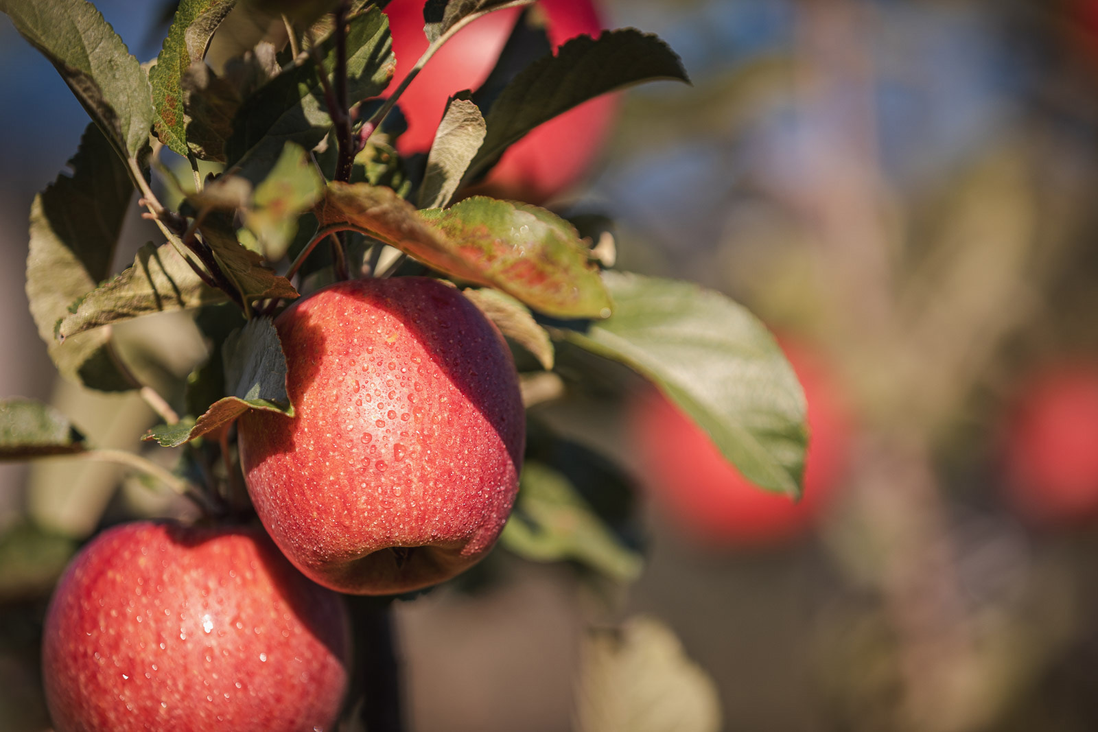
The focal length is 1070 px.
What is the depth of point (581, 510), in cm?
45.8
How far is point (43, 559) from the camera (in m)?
0.39
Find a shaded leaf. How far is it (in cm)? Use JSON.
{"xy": [480, 245], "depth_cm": 23.3}
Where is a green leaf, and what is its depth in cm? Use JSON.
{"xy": [79, 256], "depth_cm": 32.5}
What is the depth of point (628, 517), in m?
0.47
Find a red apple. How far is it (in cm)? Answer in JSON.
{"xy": [387, 435], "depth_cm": 26.7}
